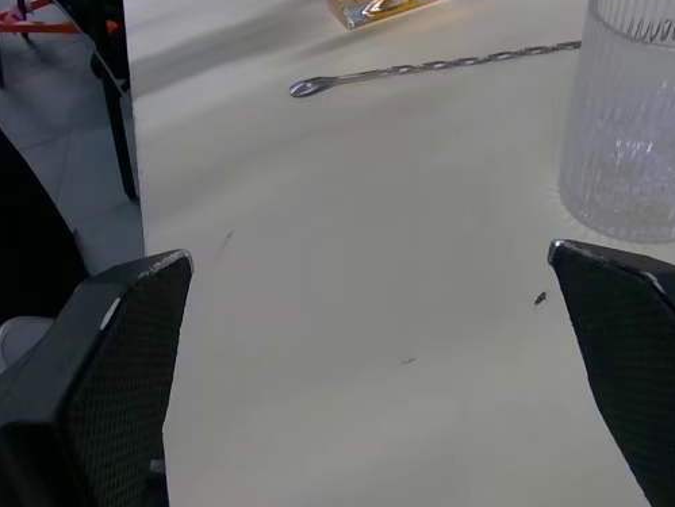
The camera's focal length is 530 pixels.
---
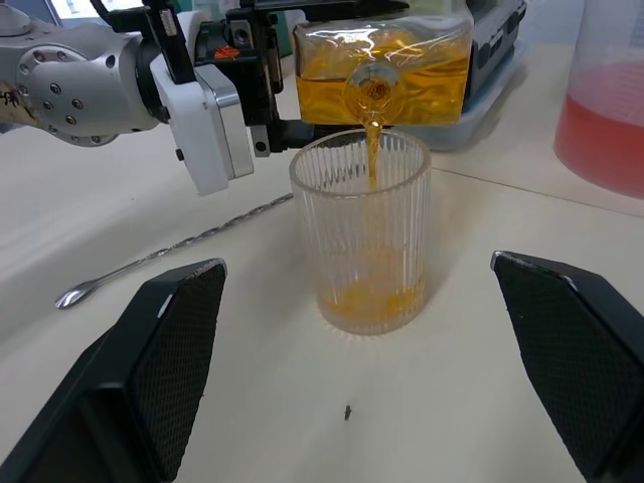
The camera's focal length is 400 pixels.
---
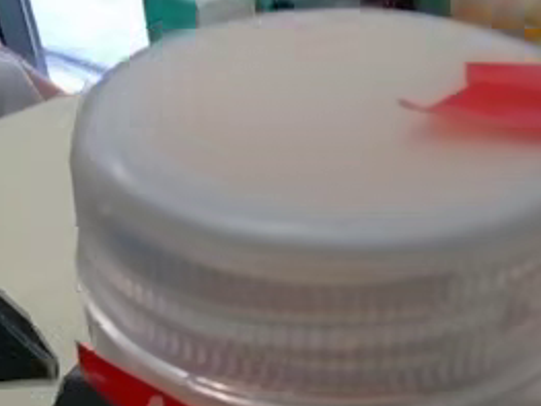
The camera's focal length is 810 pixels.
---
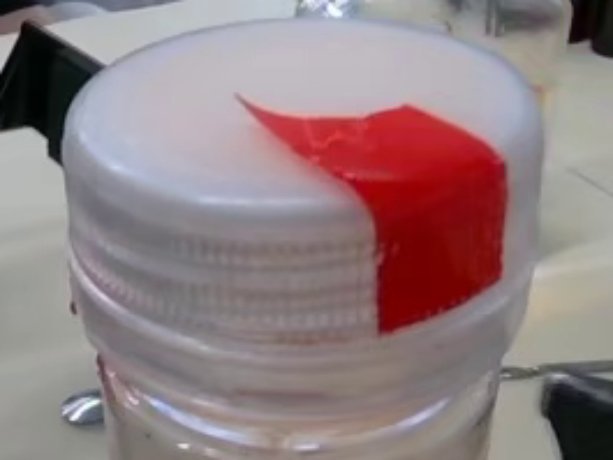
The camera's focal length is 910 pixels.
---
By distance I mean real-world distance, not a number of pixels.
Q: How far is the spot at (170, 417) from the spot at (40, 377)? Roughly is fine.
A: Approx. 11 inches.
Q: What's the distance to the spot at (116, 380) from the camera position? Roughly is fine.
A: Approx. 3 inches.
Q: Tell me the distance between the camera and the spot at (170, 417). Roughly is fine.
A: Approx. 3 inches.
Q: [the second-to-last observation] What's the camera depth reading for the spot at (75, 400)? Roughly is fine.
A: Approx. 3 inches.
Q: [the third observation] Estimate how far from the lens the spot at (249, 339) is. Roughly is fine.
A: Approx. 2 inches.
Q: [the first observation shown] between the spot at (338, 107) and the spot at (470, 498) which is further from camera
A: The spot at (338, 107).
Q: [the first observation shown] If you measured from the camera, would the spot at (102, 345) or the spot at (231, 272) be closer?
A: The spot at (102, 345).
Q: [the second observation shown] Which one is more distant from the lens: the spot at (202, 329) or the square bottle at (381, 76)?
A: The square bottle at (381, 76).
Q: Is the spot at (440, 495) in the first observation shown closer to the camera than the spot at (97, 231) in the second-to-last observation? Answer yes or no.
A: No.
